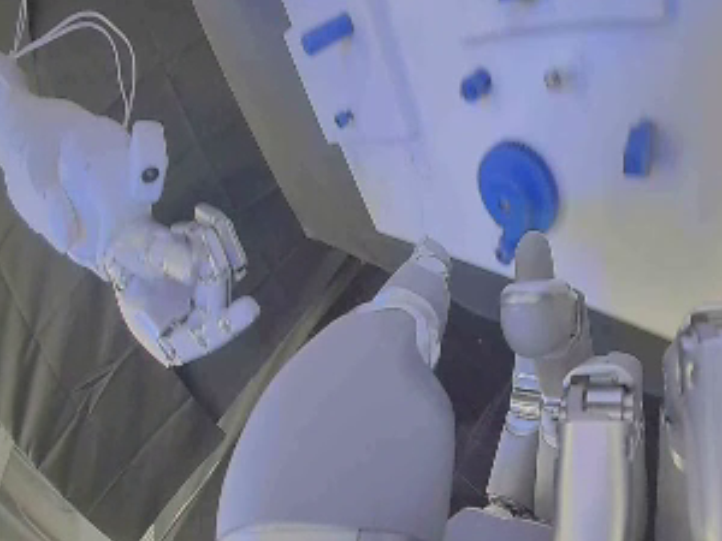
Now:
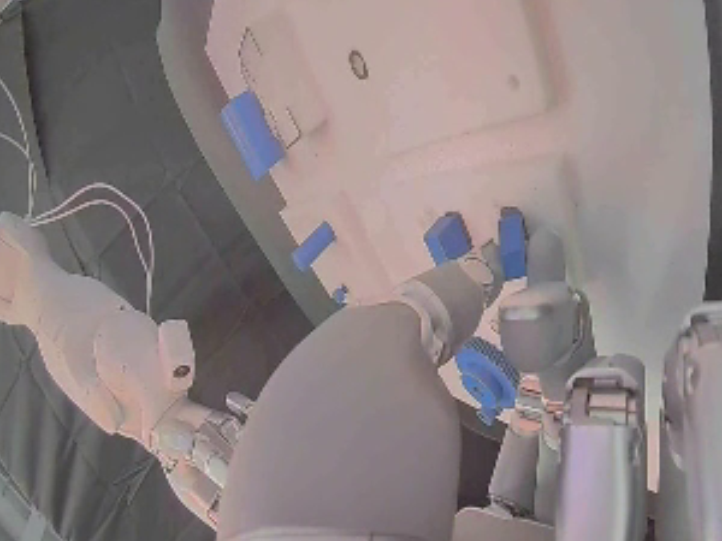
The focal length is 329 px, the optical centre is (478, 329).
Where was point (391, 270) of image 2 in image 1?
[413, 68]
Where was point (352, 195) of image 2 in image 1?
out of view
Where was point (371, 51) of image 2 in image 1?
out of view
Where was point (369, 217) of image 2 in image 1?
out of view
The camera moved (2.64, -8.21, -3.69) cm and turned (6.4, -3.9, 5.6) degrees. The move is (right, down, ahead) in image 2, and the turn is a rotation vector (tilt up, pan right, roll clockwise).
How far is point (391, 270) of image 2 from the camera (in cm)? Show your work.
Match in image 1: (413, 68)
Lens distortion: too large to triangulate
Estimated depth ≈ 26.0 cm
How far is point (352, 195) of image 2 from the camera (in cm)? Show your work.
Match in image 1: out of view, so can't triangulate
Estimated depth ≈ 22.4 cm
